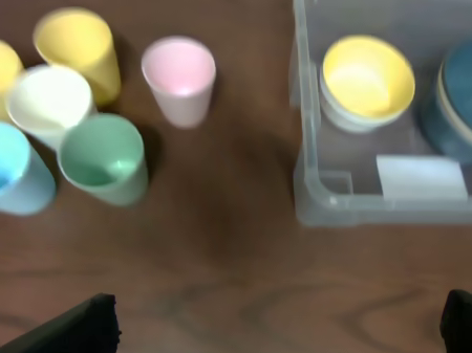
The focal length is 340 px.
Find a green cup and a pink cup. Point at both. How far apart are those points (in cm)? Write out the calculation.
Green cup: at (101, 150), depth: about 36.9 cm
Pink cup: at (178, 61), depth: about 39.8 cm
Difference in the image plane: about 13.2 cm
Depth difference = 39.8 - 36.9 = 2.9 cm
Total distance = sqrt(difference in the image plane^2 + depth difference^2) = sqrt(13.2^2 + 2.9^2) = 13.5 cm
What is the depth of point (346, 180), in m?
0.440
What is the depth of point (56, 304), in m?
0.345
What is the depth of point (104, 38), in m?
0.385
